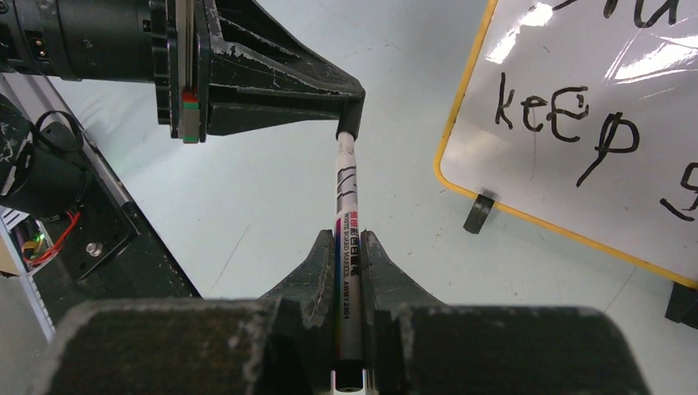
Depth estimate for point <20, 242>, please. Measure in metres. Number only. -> 0.370
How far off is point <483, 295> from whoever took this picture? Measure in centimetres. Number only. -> 27.8
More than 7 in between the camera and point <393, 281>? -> no
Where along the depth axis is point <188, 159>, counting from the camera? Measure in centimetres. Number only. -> 37.2
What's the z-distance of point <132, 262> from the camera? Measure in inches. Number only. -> 13.3
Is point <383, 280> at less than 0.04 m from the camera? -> no
